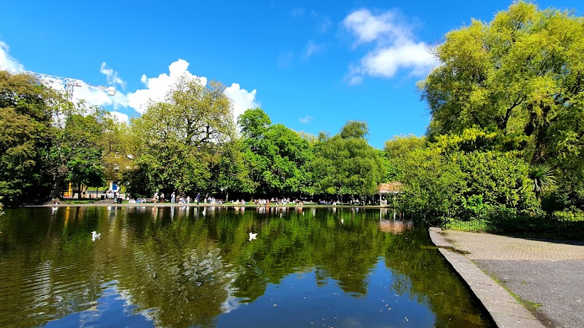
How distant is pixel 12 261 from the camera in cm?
1003

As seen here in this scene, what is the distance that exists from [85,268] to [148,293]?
11.3ft

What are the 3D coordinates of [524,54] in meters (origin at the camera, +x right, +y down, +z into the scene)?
(16.40, -7.67, 22.93)

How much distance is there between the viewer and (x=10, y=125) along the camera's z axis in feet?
111

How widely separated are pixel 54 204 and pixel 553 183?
1885 inches

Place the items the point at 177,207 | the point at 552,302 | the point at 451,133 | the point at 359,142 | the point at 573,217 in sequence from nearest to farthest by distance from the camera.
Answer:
the point at 552,302 → the point at 573,217 → the point at 451,133 → the point at 177,207 → the point at 359,142

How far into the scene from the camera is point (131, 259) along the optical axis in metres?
10.8

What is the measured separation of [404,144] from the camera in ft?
232

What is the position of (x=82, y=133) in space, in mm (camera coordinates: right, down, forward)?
(-27734, -3936, 43408)

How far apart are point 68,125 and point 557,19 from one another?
172 ft

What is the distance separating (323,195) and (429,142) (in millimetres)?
36977

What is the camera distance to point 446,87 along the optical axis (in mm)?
27732

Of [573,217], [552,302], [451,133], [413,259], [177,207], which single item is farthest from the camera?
[177,207]

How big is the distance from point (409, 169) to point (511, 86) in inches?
362

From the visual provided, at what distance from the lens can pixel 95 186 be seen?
59279mm

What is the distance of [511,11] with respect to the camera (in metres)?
26.8

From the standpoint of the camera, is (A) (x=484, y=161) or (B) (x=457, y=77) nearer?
(A) (x=484, y=161)

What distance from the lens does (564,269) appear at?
9.94m

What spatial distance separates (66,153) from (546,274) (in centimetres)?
5373

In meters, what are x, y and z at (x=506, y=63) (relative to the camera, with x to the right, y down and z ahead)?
(15.70, -7.33, 23.73)

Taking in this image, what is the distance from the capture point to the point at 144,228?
18643 mm

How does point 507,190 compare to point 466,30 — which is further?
point 466,30

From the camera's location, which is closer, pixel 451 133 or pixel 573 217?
pixel 573 217
